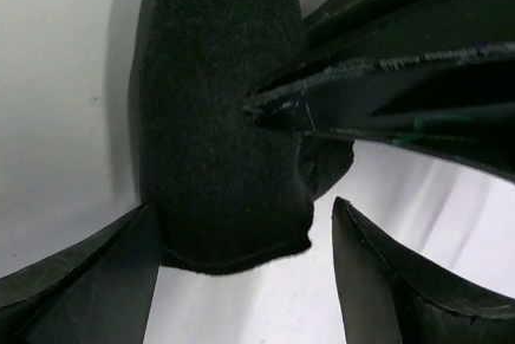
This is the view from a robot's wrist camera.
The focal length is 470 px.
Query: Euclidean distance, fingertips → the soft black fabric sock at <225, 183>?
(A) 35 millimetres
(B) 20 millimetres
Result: B
